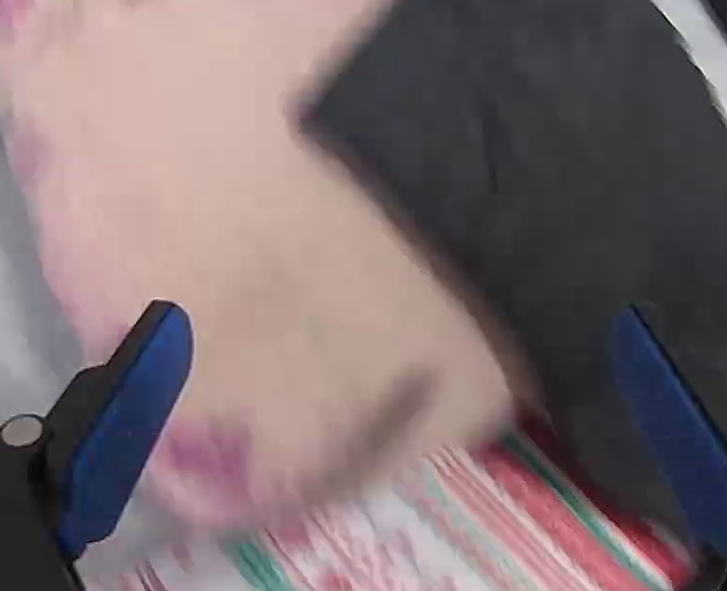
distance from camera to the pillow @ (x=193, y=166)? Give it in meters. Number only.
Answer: 0.149
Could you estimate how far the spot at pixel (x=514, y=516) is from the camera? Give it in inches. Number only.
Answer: 9.7
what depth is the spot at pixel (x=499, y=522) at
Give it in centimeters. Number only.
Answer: 24.3
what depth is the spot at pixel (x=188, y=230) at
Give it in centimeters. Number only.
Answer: 14.7
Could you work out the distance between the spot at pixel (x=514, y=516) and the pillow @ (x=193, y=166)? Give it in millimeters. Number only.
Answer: 200
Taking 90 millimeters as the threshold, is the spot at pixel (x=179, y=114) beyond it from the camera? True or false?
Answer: True
